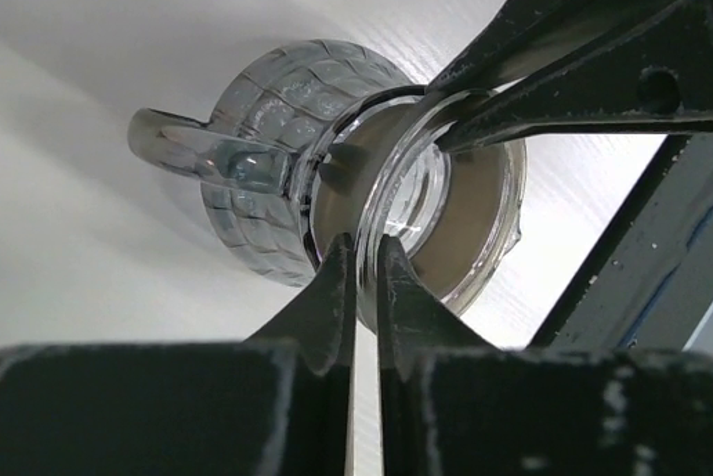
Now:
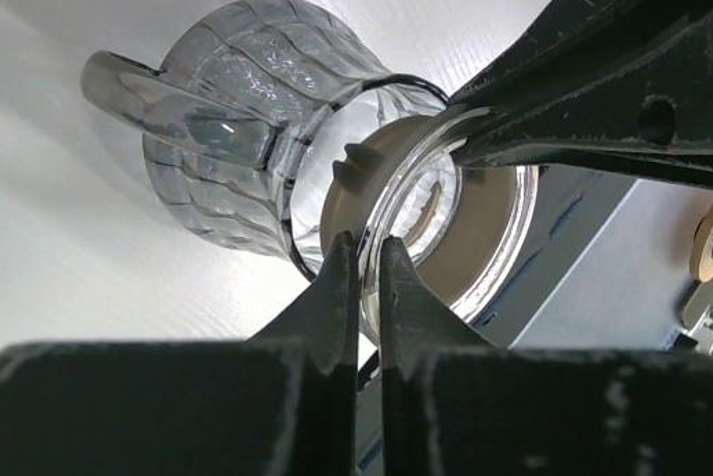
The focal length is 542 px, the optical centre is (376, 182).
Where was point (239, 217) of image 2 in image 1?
[283, 250]
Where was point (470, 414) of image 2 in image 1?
on the gripper
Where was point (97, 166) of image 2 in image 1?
[167, 219]
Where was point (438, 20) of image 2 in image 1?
hidden
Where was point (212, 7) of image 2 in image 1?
[252, 59]
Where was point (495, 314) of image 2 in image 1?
[632, 344]
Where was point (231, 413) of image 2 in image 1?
on the gripper
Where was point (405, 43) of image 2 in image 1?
hidden
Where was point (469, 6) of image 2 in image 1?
hidden
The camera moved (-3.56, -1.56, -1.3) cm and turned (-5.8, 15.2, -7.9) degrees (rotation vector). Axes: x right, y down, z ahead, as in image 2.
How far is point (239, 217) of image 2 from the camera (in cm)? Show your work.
Same point in image 1: (283, 250)
Lens distortion: small
Corrected for the turn = (283, 250) rotated by (5.8, -15.2, 7.9) degrees = (120, 173)
Disparity in x = 120 - 239 = -119 px
Pixels from centre = 120 - 376 = -256 px
Depth = (focal length * move right - pixels from centre * move ahead) / disparity = (542 * (-3.56) - (-256) * (-1.3)) / (-119) = (-1929.52 - 332.8) / (-119) = -2262.32 / (-119) = 19.0 cm
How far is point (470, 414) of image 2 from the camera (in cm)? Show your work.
Same point in image 1: it moves with the camera, so can't triangulate
Depth ≈ 3.2 cm
